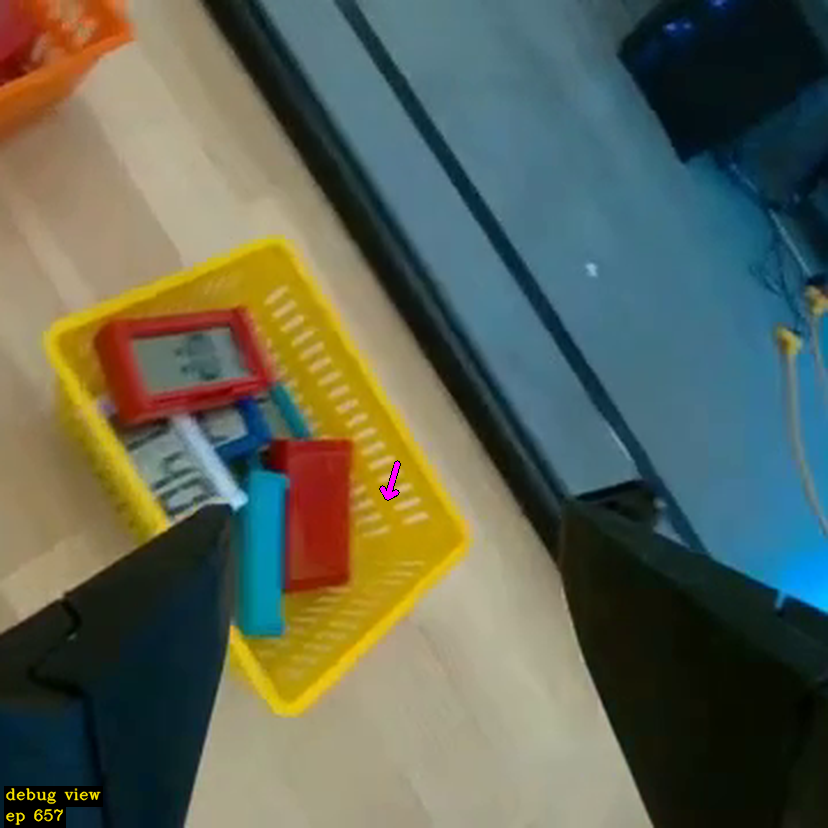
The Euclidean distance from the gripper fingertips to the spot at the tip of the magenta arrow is 21.8 cm.
